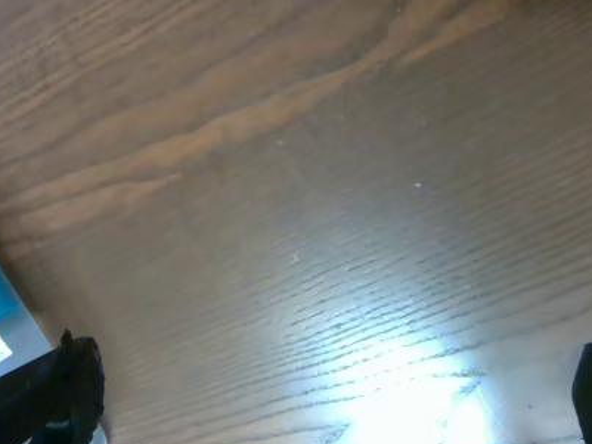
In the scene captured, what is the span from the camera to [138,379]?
1.078 feet

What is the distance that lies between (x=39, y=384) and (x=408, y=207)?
0.693 ft

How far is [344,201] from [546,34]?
0.14 m

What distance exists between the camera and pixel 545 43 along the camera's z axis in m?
0.23

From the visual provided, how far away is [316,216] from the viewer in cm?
27.6

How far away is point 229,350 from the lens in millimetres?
308

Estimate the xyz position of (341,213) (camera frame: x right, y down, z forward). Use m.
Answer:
(0.027, -0.005, 0.272)

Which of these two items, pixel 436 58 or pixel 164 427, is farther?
pixel 164 427

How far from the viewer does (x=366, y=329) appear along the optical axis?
283 millimetres

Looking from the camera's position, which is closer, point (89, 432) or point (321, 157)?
point (89, 432)

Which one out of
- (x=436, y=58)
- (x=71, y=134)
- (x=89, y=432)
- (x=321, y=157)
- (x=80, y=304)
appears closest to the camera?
(x=89, y=432)

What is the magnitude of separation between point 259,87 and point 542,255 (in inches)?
7.15

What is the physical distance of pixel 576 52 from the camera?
0.23 m

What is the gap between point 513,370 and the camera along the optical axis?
26.7 cm

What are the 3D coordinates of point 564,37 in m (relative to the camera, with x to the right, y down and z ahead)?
(0.135, -0.093, 0.225)

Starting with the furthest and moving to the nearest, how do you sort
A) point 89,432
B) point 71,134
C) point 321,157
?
point 71,134, point 321,157, point 89,432

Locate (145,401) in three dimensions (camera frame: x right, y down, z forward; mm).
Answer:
(-99, 119, 331)

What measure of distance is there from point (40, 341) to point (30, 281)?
0.04m

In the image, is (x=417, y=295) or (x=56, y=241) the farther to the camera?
(x=56, y=241)

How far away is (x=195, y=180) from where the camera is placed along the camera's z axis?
0.949ft

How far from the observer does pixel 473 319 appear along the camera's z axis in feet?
0.88

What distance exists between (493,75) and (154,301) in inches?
9.49

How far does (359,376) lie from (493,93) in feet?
0.59
